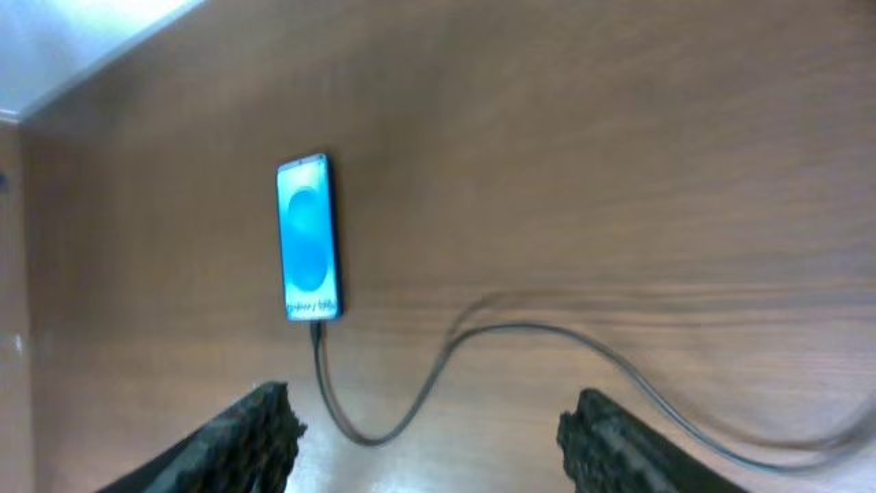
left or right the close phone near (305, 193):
Left.
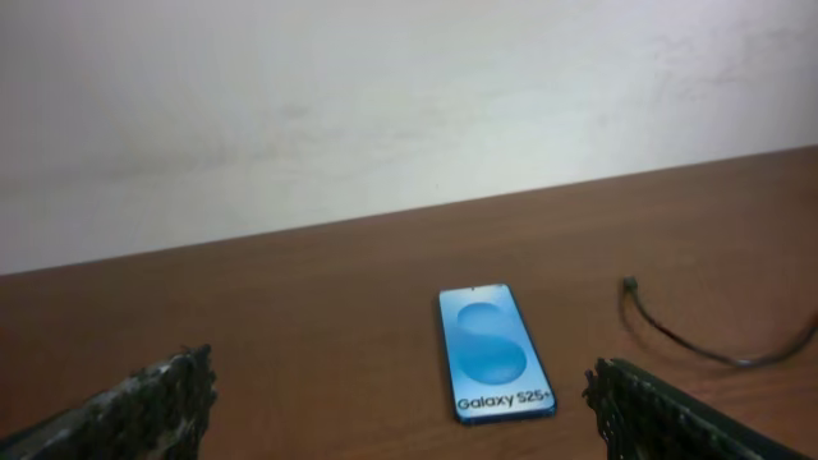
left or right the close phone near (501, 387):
Right.
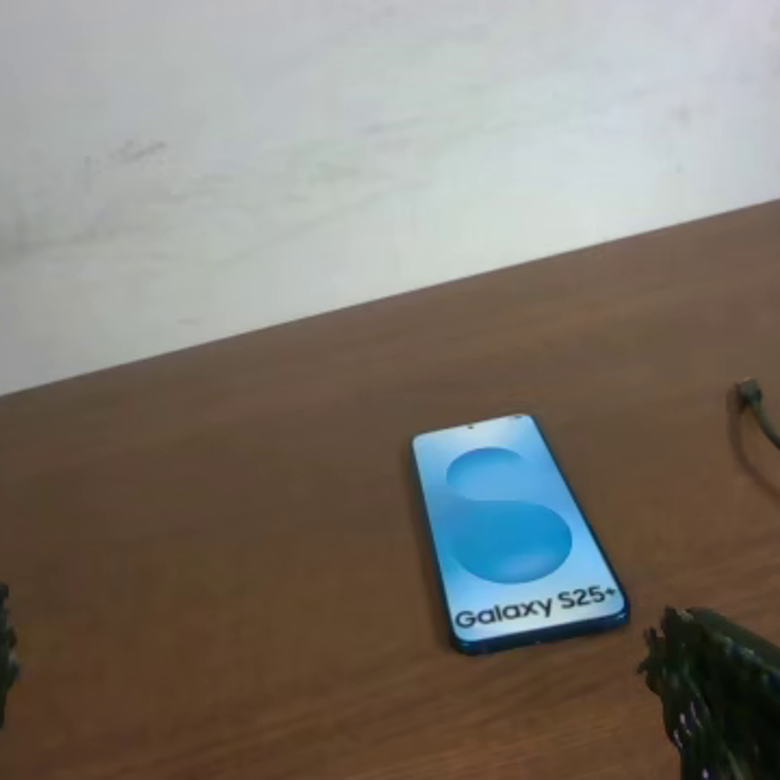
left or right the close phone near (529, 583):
Right.
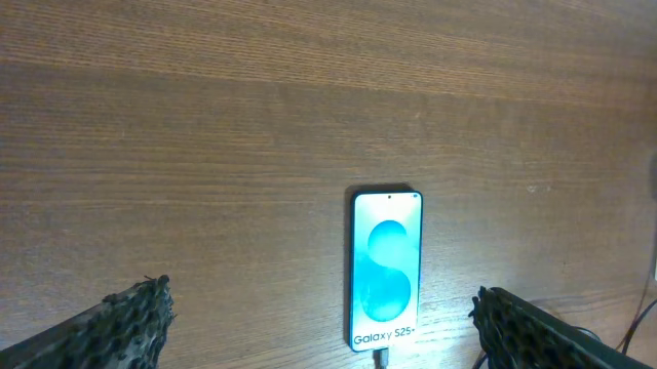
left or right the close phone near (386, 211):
Right.
